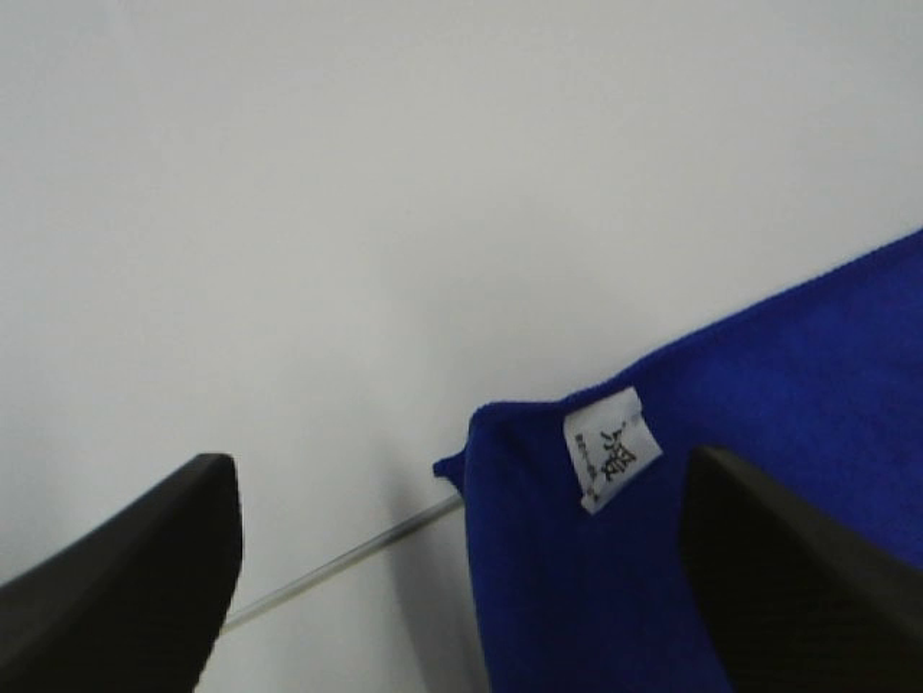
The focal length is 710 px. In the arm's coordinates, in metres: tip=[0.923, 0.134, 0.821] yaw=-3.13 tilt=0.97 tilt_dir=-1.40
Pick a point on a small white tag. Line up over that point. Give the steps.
Small white tag: pixel (610, 441)
Where the gripper would land: (522, 604)
Gap right in the image ≈ 0.029 m
Gap up in the image ≈ 0.045 m
Image right, in the arm's axes = (cos(yaw), sin(yaw)) = (cos(-3.13), sin(-3.13)) = (-1.000, -0.012)
Image up, in the arm's axes = (-sin(yaw), cos(yaw)) = (0.012, -1.000)
Move = gap right × image right + gap up × image up = 0.029 × (-1.000, -0.012) + 0.045 × (0.012, -1.000) = (-0.028, -0.045) m
New position = tip + move = (0.923, 0.134) + (-0.028, -0.045) = (0.895, 0.089) m
Length of the move = √((-0.028)² + (-0.045)²) = 0.053 m
Lined up to begin with (within 0.02 m)? 0.053 ≥ 0.02, so no
